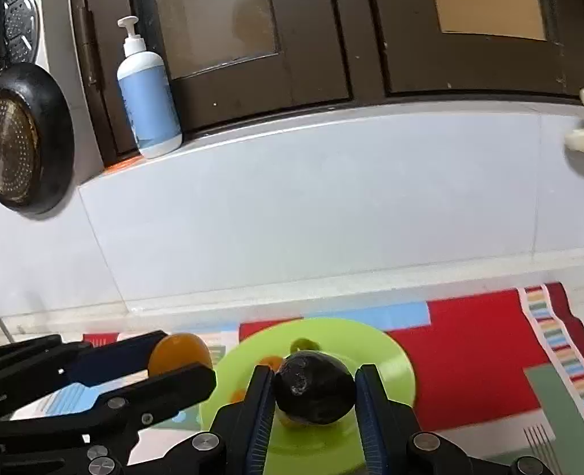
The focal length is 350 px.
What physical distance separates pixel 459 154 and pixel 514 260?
0.525 ft

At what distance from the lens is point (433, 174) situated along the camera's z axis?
36.1 cm

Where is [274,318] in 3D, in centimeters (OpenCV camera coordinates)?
(-2.3, 10.2, 44.0)

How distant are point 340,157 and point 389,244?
11.8cm

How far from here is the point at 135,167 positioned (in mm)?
394

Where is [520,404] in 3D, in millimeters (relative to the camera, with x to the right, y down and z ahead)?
(214, 152, 252)

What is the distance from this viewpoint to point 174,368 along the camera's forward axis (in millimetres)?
140

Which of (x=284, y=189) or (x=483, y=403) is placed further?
(x=284, y=189)

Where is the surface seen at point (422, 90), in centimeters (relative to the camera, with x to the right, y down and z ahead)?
(15.3, -18.2, 38.3)

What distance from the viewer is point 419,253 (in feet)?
1.320

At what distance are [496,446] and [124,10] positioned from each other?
2.139 feet

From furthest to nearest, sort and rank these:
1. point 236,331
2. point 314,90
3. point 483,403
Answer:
point 236,331 → point 314,90 → point 483,403

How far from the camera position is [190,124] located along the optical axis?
434 mm

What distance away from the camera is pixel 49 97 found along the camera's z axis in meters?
0.336

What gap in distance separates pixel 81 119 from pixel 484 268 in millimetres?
576

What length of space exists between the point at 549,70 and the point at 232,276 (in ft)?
1.673

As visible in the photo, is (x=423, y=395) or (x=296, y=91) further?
(x=296, y=91)

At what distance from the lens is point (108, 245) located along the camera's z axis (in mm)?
443

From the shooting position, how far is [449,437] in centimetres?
24.7

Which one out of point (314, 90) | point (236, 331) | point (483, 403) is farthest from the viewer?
point (236, 331)

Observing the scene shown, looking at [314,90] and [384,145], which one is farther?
[314,90]

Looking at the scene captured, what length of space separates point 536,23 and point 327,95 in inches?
12.54

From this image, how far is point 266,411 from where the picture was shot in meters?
0.092
